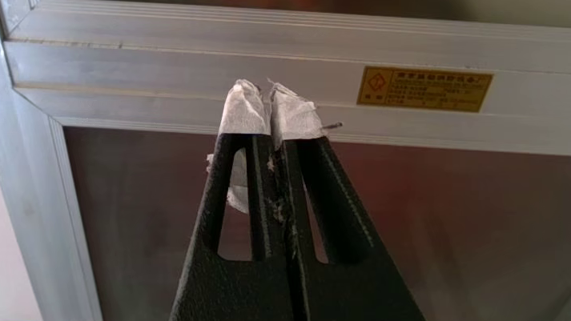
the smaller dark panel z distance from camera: 46.5 centimetres
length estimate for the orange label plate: 9.1 centimetres
